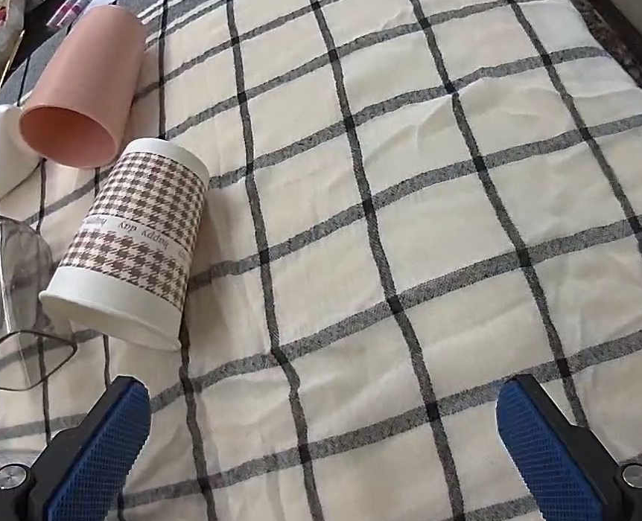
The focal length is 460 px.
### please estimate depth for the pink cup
0.240 m

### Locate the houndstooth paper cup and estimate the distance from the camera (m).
[131, 249], 0.190 m

